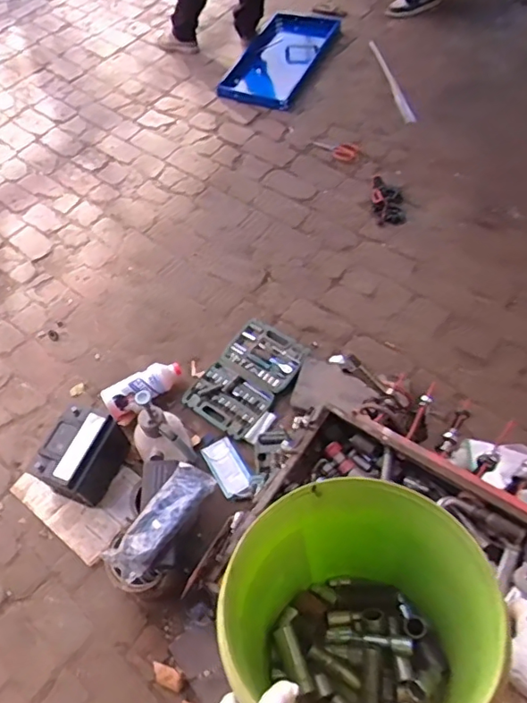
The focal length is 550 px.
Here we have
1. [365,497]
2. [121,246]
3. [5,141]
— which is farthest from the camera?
[5,141]

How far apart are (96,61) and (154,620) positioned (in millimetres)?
2208

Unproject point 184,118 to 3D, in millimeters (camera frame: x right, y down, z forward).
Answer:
(-304, -889, 2145)

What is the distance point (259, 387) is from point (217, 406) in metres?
0.14

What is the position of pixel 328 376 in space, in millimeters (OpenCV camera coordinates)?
(204, 79, 1744)

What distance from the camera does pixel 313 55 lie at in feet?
7.16

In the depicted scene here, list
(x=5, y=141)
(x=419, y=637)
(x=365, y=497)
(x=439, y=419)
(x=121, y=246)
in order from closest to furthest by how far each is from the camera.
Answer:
(x=365, y=497)
(x=419, y=637)
(x=439, y=419)
(x=121, y=246)
(x=5, y=141)

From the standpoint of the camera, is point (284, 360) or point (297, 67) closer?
point (284, 360)

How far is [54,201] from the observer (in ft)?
6.77

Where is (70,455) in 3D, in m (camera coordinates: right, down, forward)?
(-0.518, 0.279, 1.446)

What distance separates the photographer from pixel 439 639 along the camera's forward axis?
68.3 cm

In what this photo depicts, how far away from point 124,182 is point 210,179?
0.34 meters

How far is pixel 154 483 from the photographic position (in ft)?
4.52

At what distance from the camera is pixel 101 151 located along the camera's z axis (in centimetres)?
215.2

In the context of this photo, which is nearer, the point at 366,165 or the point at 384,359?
the point at 384,359

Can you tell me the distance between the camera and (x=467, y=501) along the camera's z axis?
84.3 cm

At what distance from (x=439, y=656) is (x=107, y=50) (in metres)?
2.57

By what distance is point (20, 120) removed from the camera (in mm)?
2244

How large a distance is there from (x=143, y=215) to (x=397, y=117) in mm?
1020

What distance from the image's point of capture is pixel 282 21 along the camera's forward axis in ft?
7.31

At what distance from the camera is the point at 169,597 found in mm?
1371

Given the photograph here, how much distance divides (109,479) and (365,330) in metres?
0.94

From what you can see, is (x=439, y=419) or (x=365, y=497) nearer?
(x=365, y=497)
